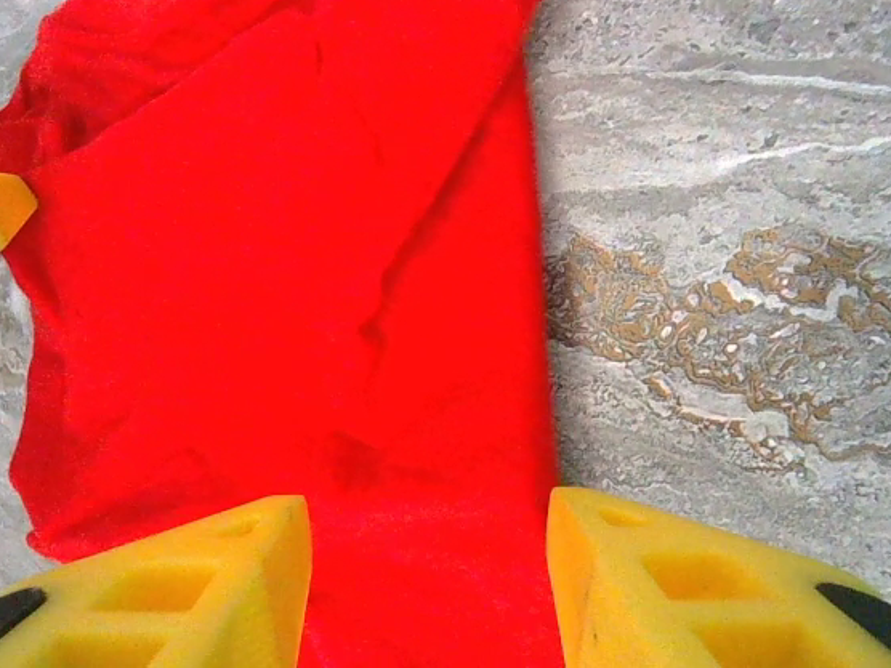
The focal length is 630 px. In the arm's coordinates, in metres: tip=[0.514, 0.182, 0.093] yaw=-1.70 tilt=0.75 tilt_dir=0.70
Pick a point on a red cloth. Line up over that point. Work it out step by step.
Red cloth: pixel (276, 260)
Spot straight below the gripper: (595, 436)
Offset right in the image ≈ -0.094 m
Offset up in the image ≈ 0.047 m
Image right, in the arm's axes = (cos(yaw), sin(yaw)) = (cos(-1.70), sin(-1.70)) = (-0.129, -0.992)
Image up, in the arm's axes = (-sin(yaw), cos(yaw)) = (0.992, -0.129)
Move = offset right * image right + offset up * image up = -0.094 * (-0.129, -0.992) + 0.047 * (0.992, -0.129) = (0.059, 0.087) m
New position = tip + move = (0.514, 0.182) + (0.059, 0.087) = (0.573, 0.269) m
Length of the move = sqrt(0.059^2 + 0.087^2) = 0.105 m
Lined up before moving (within 0.02 m)? 0.105 >= 0.02, so no
